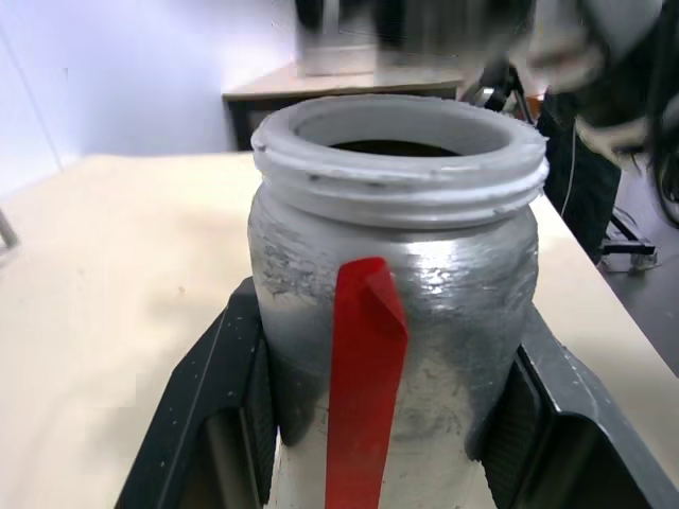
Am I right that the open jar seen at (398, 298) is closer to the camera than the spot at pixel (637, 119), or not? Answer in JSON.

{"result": true}

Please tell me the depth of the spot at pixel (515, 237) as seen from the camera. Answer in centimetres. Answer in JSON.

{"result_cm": 5.8}

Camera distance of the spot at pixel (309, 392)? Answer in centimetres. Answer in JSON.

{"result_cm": 6.4}

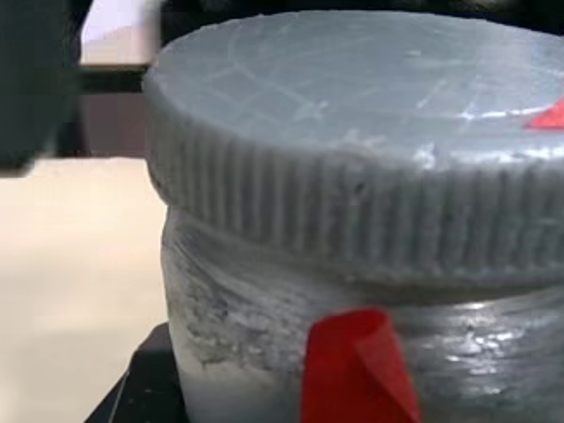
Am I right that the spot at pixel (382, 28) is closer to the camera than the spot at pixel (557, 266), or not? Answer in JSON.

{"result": false}

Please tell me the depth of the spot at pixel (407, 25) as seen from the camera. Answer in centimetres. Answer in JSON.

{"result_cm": 7.7}

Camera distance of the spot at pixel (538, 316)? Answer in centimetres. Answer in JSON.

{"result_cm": 5.3}

